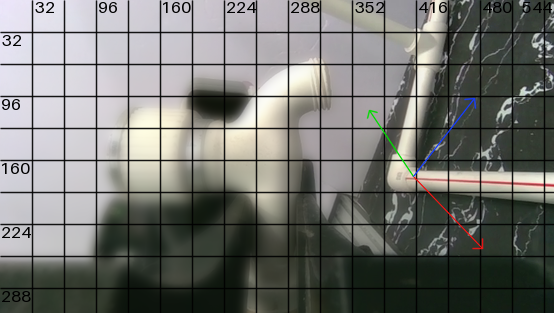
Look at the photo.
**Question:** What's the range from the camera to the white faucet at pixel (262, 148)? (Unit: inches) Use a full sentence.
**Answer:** The distance from the camera to the white faucet at pixel (262, 148) is 5.0 inches.

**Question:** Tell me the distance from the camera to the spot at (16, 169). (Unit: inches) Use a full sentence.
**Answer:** The scene depth at the spot at (16, 169) is 23.9 inches.

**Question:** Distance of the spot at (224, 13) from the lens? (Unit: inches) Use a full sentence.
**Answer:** The z-distance from the camera to the spot at (224, 13) is 23.2 inches.

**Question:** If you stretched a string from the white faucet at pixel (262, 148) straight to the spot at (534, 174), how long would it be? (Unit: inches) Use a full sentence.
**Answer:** The straight-line distance between the white faucet at pixel (262, 148) and the spot at (534, 174) is 10.5 inches.

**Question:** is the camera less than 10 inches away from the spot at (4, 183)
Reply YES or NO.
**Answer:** NO

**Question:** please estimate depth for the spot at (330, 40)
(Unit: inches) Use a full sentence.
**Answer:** The distance from the camera to the spot at (330, 40) is 24.6 inches.

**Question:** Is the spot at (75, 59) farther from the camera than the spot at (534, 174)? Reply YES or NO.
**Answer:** YES

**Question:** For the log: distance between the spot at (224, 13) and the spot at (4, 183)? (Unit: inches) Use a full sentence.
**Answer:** From the spot at (224, 13) to the spot at (4, 183) it is 17.9 inches.

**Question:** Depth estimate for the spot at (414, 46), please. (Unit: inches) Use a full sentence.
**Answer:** The spot at (414, 46) sits 19.0 inches from the camera.

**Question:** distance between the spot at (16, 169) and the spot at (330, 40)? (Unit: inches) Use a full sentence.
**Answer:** The segment joining the spot at (16, 169) and the spot at (330, 40) has a length of 22.2 inches.

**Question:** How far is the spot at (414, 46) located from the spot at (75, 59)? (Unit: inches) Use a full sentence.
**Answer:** The vector from the spot at (414, 46) to the spot at (75, 59) has a length of 20.0 inches.

